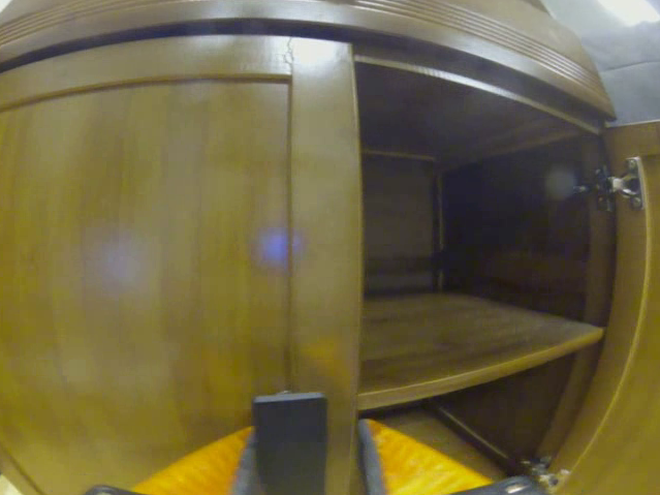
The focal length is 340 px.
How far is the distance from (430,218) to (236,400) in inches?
20.07

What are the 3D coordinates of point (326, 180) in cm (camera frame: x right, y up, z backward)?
(-0.1, 3.7, -15.8)

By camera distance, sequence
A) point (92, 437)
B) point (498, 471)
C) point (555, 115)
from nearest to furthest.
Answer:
1. point (92, 437)
2. point (555, 115)
3. point (498, 471)

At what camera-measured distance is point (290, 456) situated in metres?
0.114

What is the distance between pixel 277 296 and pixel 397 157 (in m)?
0.473

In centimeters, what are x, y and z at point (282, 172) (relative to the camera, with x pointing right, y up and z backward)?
(-2.3, 4.2, -15.5)

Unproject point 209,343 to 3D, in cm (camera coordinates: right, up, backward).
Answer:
(-5.8, -5.3, -14.6)

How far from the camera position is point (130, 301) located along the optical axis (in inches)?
5.33

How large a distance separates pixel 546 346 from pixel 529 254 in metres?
0.178

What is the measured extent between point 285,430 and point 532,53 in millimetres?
341

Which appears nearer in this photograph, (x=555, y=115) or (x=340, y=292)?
(x=340, y=292)

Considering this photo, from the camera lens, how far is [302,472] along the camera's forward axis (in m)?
0.115

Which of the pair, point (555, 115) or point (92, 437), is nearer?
point (92, 437)

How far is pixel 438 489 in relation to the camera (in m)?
0.068

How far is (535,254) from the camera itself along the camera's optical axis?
1.180 feet

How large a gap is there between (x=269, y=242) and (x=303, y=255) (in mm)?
18

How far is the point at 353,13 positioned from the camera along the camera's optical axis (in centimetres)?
15.8

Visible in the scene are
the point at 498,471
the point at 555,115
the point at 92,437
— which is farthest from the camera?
the point at 498,471

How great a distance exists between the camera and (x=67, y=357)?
0.404ft

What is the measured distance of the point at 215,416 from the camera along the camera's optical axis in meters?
0.146

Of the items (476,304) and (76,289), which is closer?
(76,289)

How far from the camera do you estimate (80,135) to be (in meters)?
0.124

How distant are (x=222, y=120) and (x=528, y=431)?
0.509 metres
